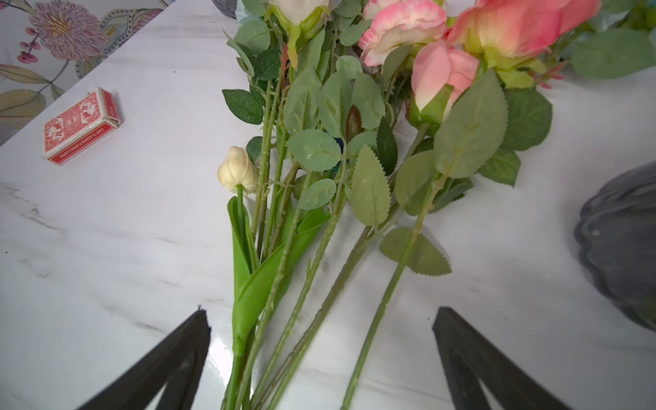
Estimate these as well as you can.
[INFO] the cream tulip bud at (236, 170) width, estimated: 3.5 centimetres
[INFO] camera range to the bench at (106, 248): 24.1 centimetres
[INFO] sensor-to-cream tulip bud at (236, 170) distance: 20.7 centimetres
